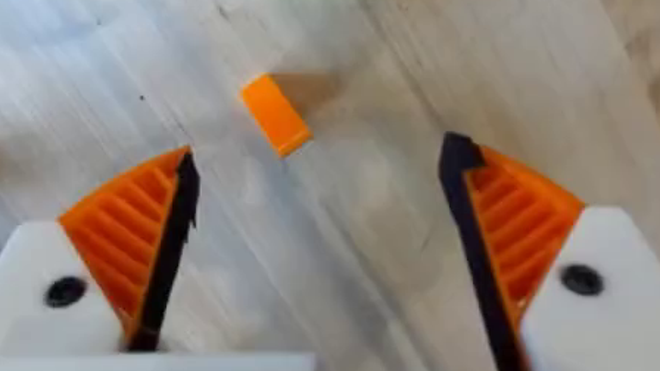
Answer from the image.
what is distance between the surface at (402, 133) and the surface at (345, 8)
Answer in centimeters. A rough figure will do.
9cm or so.
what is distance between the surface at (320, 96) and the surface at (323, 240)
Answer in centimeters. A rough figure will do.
10cm or so.
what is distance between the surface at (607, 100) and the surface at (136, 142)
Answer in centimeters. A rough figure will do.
32cm or so.
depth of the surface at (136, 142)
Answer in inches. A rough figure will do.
13in from the camera.
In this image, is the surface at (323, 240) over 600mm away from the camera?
no
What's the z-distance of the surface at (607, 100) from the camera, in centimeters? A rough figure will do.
Maybe 38cm.
